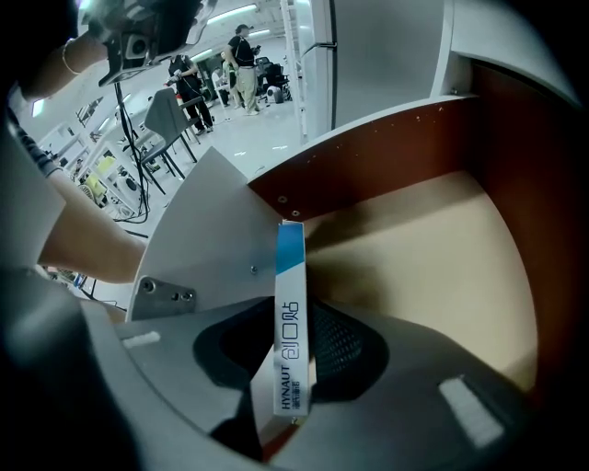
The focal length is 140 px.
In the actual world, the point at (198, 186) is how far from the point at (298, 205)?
roughly 12cm

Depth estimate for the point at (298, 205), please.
Estimated at 18cm.

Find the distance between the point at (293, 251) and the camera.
Depth: 11cm.

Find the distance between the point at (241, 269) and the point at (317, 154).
They're about 13cm apart.

